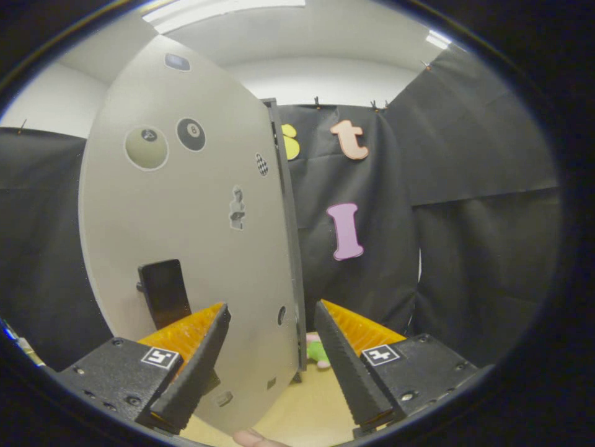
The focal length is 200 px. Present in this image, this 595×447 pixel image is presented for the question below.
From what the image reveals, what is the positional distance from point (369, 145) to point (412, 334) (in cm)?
125.4

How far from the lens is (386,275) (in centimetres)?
94.1

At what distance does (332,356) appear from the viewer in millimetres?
96

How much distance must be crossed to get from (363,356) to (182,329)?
4.15 inches

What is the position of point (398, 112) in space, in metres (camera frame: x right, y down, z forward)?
(0.620, -0.716, 0.850)

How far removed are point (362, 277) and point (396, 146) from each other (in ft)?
2.72

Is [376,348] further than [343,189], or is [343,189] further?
[343,189]

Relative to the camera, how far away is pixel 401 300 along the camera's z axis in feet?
3.00

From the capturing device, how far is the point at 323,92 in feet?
3.21

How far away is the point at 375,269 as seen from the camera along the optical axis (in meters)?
0.94

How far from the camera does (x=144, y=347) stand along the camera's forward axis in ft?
0.17

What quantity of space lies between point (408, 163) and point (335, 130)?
1.450 ft

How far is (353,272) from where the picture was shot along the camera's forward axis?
94.5cm

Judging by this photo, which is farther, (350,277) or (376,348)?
(350,277)

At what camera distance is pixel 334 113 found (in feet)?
3.13

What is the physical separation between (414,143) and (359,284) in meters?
0.89

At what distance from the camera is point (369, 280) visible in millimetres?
944

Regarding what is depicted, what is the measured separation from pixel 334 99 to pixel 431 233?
1.01m

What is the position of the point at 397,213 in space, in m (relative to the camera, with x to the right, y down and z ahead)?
(0.526, -0.057, 0.945)

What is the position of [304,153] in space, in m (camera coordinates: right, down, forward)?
(0.046, -0.401, 0.953)

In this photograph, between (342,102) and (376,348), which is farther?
(342,102)
